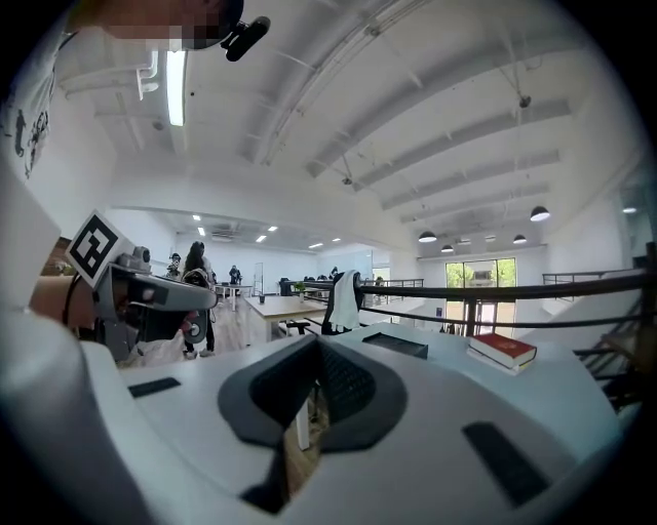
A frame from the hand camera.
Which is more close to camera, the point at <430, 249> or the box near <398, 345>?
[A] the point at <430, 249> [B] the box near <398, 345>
B
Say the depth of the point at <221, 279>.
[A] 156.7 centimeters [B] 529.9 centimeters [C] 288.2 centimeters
B
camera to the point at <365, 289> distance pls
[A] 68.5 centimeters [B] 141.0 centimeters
B
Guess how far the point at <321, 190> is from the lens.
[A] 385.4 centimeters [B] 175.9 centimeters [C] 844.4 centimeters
A
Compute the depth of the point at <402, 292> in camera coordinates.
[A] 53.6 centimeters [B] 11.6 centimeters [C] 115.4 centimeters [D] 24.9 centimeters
C
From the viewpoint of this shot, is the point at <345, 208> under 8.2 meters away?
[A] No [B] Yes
B
